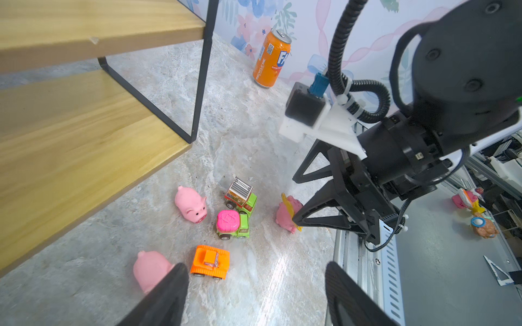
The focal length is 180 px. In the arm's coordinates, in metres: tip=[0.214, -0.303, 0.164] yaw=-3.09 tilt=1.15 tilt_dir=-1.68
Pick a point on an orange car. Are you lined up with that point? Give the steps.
Orange car: at (211, 263)
Spot straight below the gripper: (207, 298)
Gap right in the image: about -0.006 m, ignoring height (the point only appears right of the landing spot because of the viewpoint)
Gap up in the image: about 0.027 m
Image right, in the arm's axes = (cos(yaw), sin(yaw)) = (cos(-3.09), sin(-3.09)) = (-0.999, -0.052)
Image up, in the arm's axes = (-sin(yaw), cos(yaw)) = (0.052, -0.999)
Move = gap right * image right + gap up * image up = -0.006 * (-0.999, -0.052) + 0.027 * (0.052, -0.999) = (0.007, -0.027) m
Target = tip + move = (0.214, -0.303) + (0.007, -0.027) = (0.221, -0.330) m
Length of the move = sqrt(0.007^2 + (-0.027)^2) = 0.028 m
Lined up (within 0.02 m)? 0.028 >= 0.02, so no
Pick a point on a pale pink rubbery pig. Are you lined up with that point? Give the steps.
Pale pink rubbery pig: at (189, 201)
Spot straight below the gripper: (207, 298)
Gap right in the image: about -0.042 m
Gap up in the image: about 0.093 m
Image right, in the arm's axes = (cos(yaw), sin(yaw)) = (cos(-3.09), sin(-3.09)) = (-0.999, -0.052)
Image up, in the arm's axes = (-sin(yaw), cos(yaw)) = (0.052, -0.999)
Move = gap right * image right + gap up * image up = -0.042 * (-0.999, -0.052) + 0.093 * (0.052, -0.999) = (0.047, -0.091) m
Target = tip + move = (0.214, -0.303) + (0.047, -0.091) = (0.261, -0.394) m
Length of the move = sqrt(0.047^2 + (-0.091)^2) = 0.102 m
Lined up (within 0.02 m)? 0.102 >= 0.02, so no
